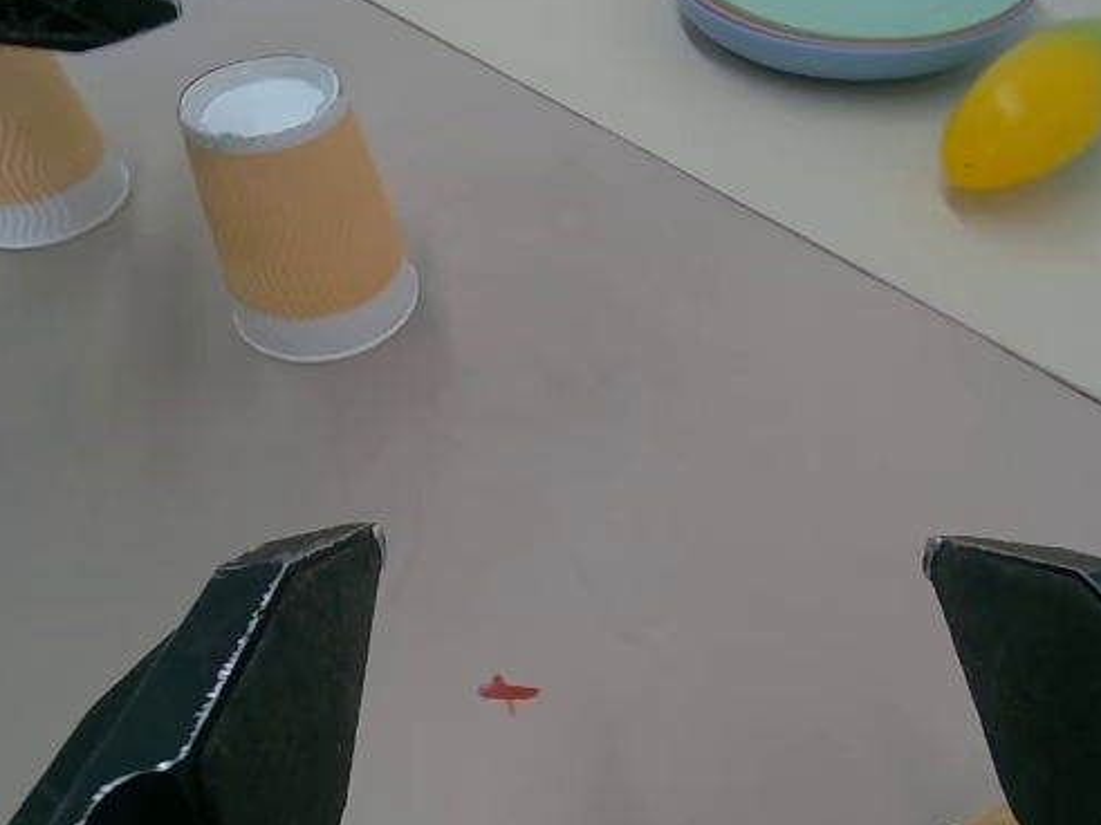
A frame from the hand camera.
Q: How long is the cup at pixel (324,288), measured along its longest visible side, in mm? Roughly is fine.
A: 103
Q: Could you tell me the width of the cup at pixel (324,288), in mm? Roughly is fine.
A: 59
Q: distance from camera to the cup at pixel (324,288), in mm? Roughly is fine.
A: 312
